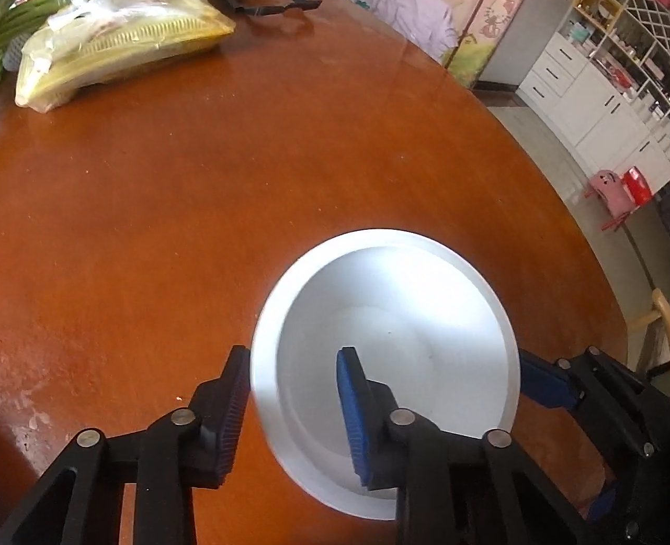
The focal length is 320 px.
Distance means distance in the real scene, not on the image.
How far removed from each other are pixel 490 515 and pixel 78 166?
27.0 centimetres

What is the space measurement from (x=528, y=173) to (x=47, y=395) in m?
0.43

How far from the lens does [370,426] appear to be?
0.257 ft

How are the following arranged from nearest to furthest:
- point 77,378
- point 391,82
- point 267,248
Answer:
point 77,378, point 267,248, point 391,82

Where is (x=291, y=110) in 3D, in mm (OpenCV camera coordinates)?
(-32, -127, 229)

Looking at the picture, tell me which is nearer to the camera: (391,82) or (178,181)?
(178,181)

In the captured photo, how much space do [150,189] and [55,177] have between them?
0.08 metres

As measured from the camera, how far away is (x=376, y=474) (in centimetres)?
6.6

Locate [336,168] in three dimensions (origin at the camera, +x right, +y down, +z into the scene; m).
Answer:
(0.002, -0.070, 0.212)

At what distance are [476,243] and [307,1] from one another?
1.214 feet

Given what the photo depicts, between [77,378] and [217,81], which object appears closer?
[77,378]

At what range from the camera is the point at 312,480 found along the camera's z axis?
0.08 meters

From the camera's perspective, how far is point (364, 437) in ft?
0.25

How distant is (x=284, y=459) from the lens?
0.09 meters

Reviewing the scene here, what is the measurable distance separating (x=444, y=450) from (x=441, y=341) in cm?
8.6

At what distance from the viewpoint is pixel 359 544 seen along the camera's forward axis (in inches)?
4.61

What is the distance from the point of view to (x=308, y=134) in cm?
22.1

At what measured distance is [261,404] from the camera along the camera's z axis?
0.296ft

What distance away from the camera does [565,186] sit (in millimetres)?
1857

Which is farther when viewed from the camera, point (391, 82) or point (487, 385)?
point (391, 82)

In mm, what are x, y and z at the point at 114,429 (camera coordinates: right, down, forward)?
(-100, 74, 111)

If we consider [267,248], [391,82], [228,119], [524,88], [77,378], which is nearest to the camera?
[77,378]

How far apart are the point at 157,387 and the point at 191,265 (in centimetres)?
6.5
